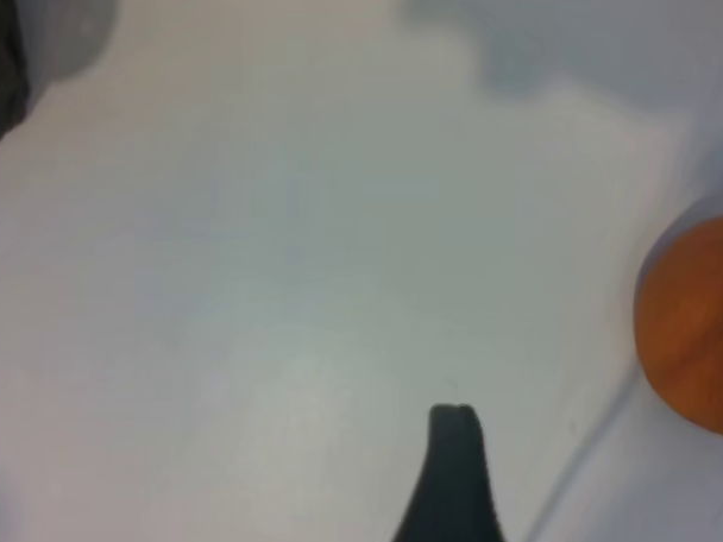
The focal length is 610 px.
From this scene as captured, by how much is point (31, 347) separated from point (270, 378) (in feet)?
0.344

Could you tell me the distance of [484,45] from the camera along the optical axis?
0.821 feet

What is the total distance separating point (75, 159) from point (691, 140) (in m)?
0.259

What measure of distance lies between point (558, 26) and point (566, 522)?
0.210 meters

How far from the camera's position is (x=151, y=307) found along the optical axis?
266 millimetres

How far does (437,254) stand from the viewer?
259 millimetres

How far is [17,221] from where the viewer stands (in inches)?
10.51

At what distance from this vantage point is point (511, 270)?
25.9cm

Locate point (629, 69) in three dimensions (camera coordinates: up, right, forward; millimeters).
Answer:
(82, 109, 248)

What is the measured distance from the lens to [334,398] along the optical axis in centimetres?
26.5

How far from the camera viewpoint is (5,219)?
0.876 ft

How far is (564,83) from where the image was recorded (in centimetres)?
25.0

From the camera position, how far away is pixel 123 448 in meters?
0.271

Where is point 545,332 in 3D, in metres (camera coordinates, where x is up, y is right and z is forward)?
(-0.026, 0.078, 0.261)

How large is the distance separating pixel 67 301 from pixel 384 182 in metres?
0.147

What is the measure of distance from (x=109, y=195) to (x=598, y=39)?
214mm

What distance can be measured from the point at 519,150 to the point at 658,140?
0.185 ft

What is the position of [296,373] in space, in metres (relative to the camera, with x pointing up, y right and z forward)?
(-0.045, -0.028, 0.265)
